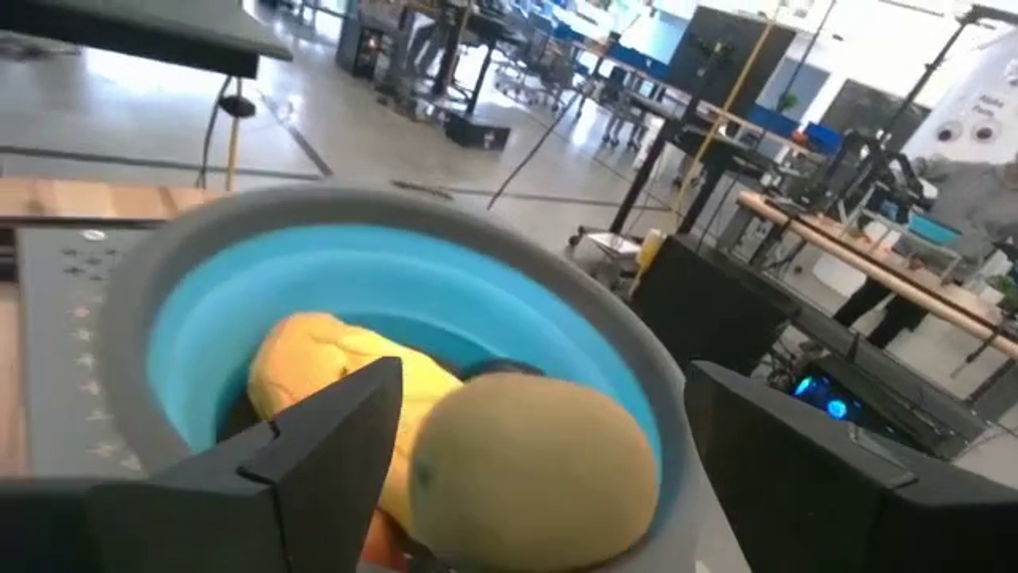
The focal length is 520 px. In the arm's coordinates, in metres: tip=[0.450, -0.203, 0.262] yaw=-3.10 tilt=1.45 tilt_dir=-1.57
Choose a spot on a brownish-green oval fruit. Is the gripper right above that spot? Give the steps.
Brownish-green oval fruit: pixel (535, 476)
Spot straight below the gripper: (512, 455)
Error right in the picture: about 0.006 m
Error up in the picture: about -0.003 m
Picture right, in the arm's axes = (cos(yaw), sin(yaw)) = (cos(-3.10), sin(-3.10)) = (-0.999, -0.042)
Picture up, in the arm's axes = (-sin(yaw), cos(yaw)) = (0.042, -0.999)
Move = error right * picture right + error up * picture up = 0.006 * (-0.999, -0.042) + (-0.003) * (0.042, -0.999) = (-0.006, 0.003) m
Goal = tip + move = (0.450, -0.203) + (-0.006, 0.003) = (0.444, -0.200) m
Distance to move = sqrt((-0.006)^2 + 0.003^2) = 0.007 m
Lined up (within 0.02 m)? 0.007 < 0.02, so yes
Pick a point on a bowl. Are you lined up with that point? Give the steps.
Bowl: pixel (390, 260)
Spot straight below the gripper: (512, 455)
Error right in the picture: about -0.048 m
Error up in the picture: about 0.137 m
Picture right, in the arm's axes = (cos(yaw), sin(yaw)) = (cos(-3.10), sin(-3.10)) = (-0.999, -0.042)
Picture up, in the arm's axes = (-sin(yaw), cos(yaw)) = (0.042, -0.999)
Move = error right * picture right + error up * picture up = -0.048 * (-0.999, -0.042) + 0.137 * (0.042, -0.999) = (0.054, -0.135) m
Goal = tip + move = (0.450, -0.203) + (0.054, -0.135) = (0.504, -0.338) m
Distance to move = sqrt(0.054^2 + (-0.135)^2) = 0.145 m
Lined up (within 0.02 m)? 0.145 >= 0.02, so no
